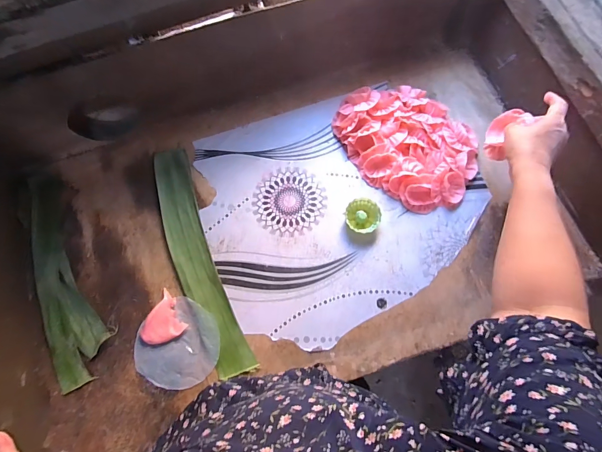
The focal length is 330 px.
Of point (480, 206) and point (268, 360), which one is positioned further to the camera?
point (480, 206)

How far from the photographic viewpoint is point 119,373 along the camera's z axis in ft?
1.76

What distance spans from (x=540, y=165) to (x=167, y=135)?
0.60 m

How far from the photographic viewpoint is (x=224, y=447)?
28.7cm

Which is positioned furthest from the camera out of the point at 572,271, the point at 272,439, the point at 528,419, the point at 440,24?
the point at 440,24

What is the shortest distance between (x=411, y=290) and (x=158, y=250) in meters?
0.45

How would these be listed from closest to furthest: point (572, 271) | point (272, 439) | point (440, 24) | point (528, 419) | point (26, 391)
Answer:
point (528, 419), point (272, 439), point (572, 271), point (26, 391), point (440, 24)

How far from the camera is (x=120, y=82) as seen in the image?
576 millimetres

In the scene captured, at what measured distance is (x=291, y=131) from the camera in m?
0.65

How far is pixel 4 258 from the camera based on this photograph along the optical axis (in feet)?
1.81

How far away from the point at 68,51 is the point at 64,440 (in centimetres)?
61.9

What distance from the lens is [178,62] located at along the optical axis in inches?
22.35

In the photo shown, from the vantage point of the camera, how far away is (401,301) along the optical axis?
0.56 metres

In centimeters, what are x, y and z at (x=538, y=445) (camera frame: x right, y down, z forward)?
(13.4, 12.4, 19.6)

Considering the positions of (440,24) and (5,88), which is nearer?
(5,88)

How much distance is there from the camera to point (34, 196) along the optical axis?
1.984ft

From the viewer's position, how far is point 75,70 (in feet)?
1.81

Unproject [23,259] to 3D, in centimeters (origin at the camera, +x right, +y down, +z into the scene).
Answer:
(-49.7, 5.9, 58.2)

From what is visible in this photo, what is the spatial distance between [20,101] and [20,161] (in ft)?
0.37

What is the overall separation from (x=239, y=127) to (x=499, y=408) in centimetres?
58.5

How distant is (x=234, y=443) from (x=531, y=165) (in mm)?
455

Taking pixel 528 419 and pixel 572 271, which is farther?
pixel 572 271

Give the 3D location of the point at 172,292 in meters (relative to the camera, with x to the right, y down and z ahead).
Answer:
(-0.221, 0.113, 0.568)
